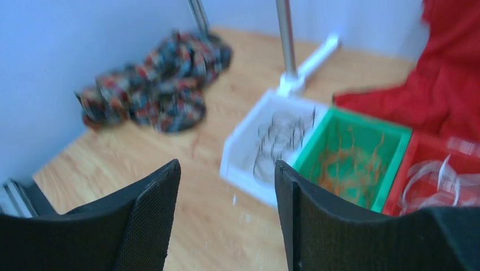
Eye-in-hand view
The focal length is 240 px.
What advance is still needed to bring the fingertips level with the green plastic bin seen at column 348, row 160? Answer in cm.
14 centimeters.

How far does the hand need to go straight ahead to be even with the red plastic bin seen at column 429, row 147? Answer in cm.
12 centimeters.

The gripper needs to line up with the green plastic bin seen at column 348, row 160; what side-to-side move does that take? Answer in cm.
19 centimeters to the right.

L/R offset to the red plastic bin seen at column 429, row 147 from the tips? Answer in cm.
27 centimeters to the right.

